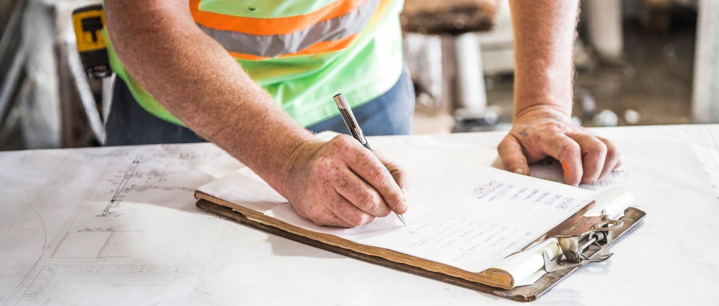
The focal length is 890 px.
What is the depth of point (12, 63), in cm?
131.2
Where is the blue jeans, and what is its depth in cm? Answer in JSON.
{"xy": [163, 131], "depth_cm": 97.9}
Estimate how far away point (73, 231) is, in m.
0.724
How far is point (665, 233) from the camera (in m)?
0.670
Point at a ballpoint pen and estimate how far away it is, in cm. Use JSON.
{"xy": [354, 128], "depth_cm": 73.3}
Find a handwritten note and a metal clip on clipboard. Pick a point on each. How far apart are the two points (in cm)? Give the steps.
Handwritten note: pixel (441, 210), depth ≈ 70.2 cm
Metal clip on clipboard: pixel (579, 240), depth ≈ 64.6 cm
Gap in the image plane ≈ 9.7 cm
Depth gap = 70.2 - 64.6 = 5.6 cm
Total distance = sqrt(gap in the image plane^2 + depth gap^2) = sqrt(9.7^2 + 5.6^2) = 11.2 cm
